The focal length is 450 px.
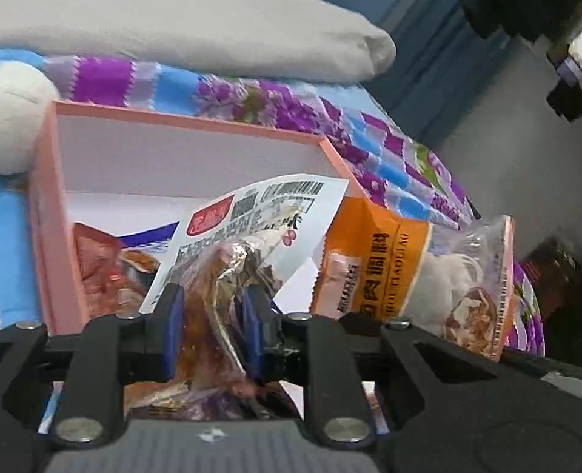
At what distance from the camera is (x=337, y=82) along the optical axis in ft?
3.38

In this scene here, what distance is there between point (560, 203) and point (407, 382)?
240.3 cm

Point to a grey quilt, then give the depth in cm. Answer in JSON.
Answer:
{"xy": [93, 2], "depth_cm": 58.7}

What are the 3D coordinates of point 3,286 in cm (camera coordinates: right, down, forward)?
(-24.2, 4.9, 33.1)

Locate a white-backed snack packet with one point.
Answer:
[251,226]

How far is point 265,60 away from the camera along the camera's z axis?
2.604 ft

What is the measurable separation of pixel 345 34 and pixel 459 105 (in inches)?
61.23

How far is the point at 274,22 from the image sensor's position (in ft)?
2.88

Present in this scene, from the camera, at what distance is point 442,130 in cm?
247.9

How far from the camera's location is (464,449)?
0.06 meters

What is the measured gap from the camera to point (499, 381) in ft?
0.24

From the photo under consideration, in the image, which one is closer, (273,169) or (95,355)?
(95,355)

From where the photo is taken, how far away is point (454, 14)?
7.144ft

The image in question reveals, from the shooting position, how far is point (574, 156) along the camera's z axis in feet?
6.39

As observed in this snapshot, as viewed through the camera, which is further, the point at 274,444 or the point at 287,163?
the point at 287,163

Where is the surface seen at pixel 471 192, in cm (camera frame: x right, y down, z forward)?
(103.4, -22.5, 243.7)

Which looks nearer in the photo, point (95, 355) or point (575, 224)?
point (95, 355)

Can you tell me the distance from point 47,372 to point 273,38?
85.3cm

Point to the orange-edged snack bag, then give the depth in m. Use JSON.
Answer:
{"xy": [372, 268], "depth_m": 0.207}

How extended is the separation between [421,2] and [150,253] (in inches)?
96.84

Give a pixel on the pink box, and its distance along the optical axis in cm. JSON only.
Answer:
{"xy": [46, 196], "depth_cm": 32.6}
